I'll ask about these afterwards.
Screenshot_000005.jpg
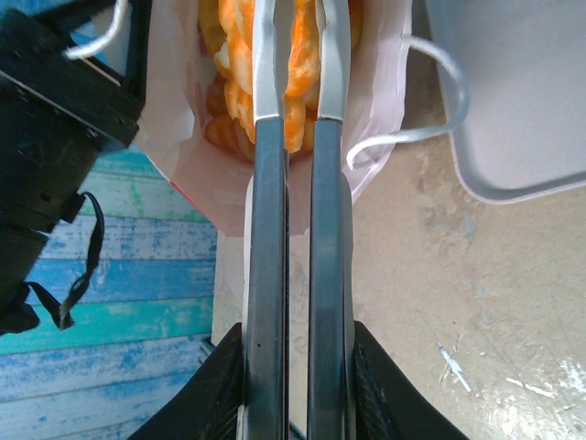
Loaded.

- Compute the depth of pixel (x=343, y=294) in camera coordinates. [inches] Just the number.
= 3.1
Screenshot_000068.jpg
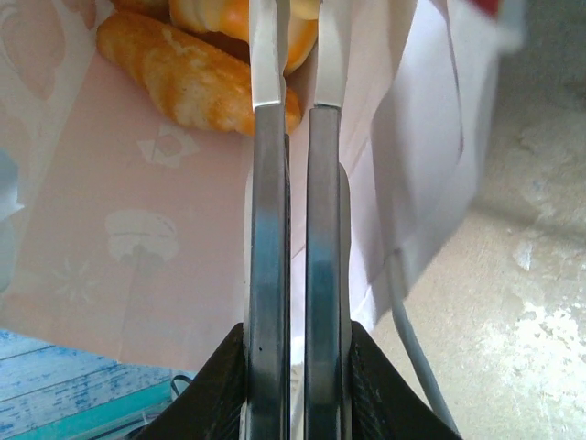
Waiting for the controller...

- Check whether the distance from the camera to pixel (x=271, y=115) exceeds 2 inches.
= Yes.
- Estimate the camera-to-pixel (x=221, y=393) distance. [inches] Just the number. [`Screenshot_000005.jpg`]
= 2.5
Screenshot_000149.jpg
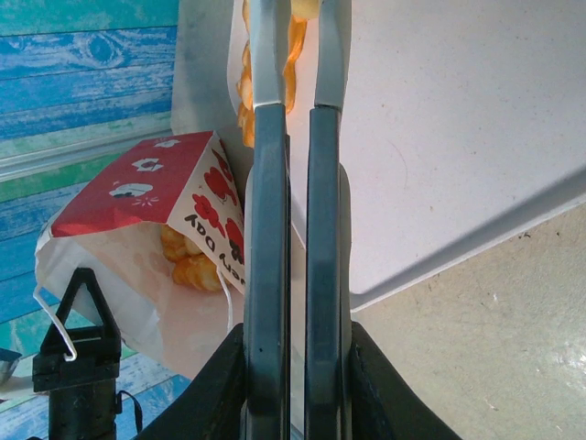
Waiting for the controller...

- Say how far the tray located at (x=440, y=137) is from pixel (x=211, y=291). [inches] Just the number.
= 16.4
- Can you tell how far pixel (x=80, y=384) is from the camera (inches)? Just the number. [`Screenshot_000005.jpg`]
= 25.8
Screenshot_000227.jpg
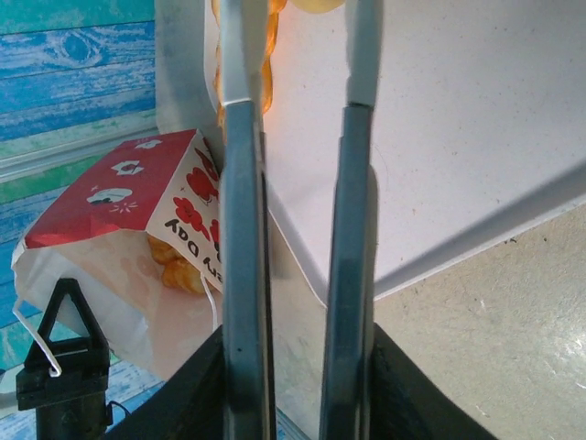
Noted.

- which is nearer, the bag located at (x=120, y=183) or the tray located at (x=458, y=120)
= tray
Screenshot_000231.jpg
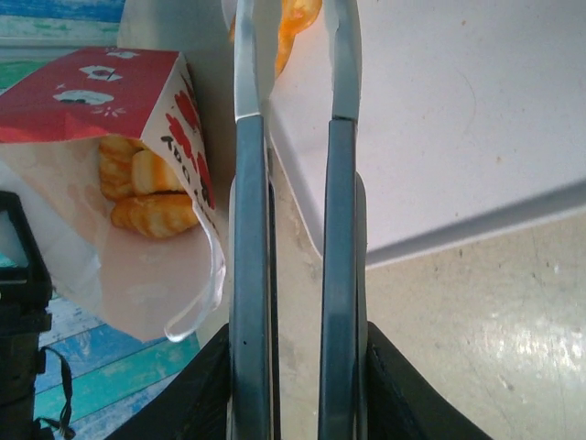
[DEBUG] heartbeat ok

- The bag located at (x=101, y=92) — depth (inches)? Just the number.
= 11.2
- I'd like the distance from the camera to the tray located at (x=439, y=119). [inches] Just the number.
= 7.2
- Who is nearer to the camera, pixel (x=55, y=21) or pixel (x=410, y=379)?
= pixel (x=410, y=379)
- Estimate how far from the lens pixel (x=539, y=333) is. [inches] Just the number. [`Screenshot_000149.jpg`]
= 6.5
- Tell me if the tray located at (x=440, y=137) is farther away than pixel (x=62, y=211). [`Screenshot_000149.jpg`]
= No.
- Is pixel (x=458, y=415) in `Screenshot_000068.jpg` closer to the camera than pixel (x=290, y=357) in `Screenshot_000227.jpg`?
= Yes.
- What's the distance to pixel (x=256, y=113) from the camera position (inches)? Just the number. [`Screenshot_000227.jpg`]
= 3.2
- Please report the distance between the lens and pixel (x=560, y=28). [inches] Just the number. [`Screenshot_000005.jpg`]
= 8.3
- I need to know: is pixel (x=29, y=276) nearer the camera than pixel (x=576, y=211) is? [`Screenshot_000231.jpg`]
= No.
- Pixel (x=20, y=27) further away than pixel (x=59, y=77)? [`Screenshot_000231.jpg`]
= Yes.
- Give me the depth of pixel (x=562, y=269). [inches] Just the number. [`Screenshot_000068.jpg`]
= 5.4
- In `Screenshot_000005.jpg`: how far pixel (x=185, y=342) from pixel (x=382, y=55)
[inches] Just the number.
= 28.2
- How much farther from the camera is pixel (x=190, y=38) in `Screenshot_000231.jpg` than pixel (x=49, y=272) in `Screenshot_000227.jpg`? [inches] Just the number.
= 2.8
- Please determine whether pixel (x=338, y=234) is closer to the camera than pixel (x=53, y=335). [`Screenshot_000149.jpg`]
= Yes.
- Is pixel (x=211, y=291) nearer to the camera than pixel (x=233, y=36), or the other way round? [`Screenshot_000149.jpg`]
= pixel (x=233, y=36)
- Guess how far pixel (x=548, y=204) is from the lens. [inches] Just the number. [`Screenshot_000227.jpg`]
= 4.9
